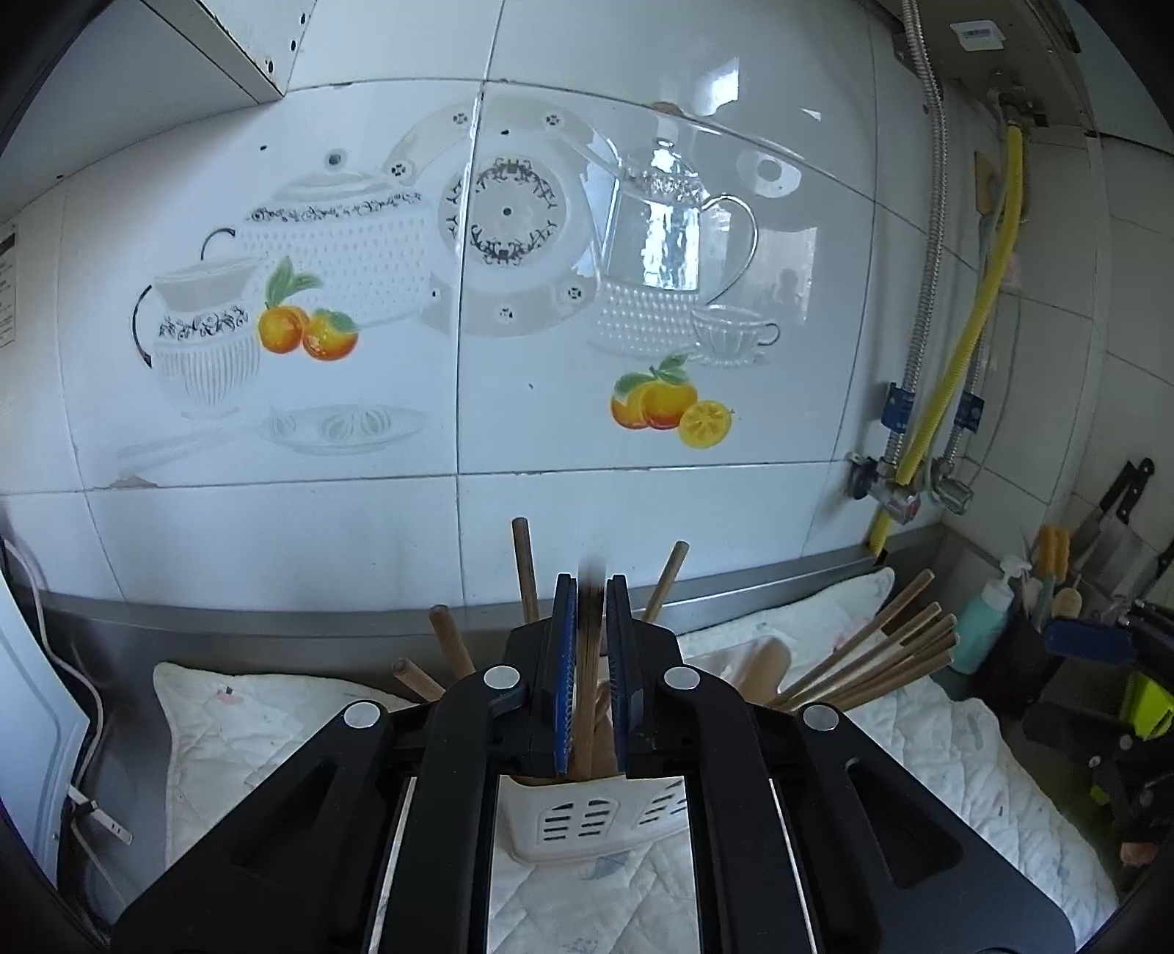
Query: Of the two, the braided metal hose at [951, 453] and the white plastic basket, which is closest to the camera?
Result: white plastic basket
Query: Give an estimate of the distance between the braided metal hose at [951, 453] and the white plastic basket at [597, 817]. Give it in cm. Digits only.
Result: 51.0
